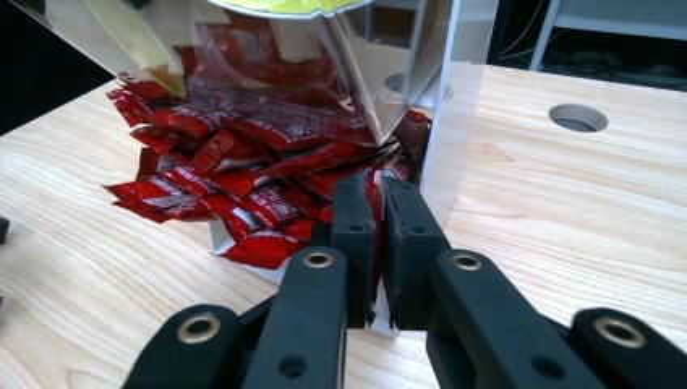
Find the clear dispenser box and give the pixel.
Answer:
(459, 98)

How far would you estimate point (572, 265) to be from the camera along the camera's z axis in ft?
0.724

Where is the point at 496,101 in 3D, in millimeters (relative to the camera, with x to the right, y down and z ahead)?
(159, -96, 363)

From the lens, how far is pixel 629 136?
0.306 meters

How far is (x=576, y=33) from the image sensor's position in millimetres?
1752

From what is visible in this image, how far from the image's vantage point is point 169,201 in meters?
0.144

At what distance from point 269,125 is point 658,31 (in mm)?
1795

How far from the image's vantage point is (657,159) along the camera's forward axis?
11.17 inches

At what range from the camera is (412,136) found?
0.139m

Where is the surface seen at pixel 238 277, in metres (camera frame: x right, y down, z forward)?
(-0.069, 0.056, 0.233)

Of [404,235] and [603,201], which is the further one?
[603,201]

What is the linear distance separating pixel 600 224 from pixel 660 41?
1987 mm

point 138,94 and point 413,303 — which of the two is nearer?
point 413,303

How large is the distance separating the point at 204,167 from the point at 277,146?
0.128 feet

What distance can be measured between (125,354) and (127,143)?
236 mm

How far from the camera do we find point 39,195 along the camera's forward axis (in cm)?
31.3

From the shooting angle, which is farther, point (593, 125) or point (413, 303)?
point (593, 125)

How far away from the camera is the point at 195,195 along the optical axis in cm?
14.8
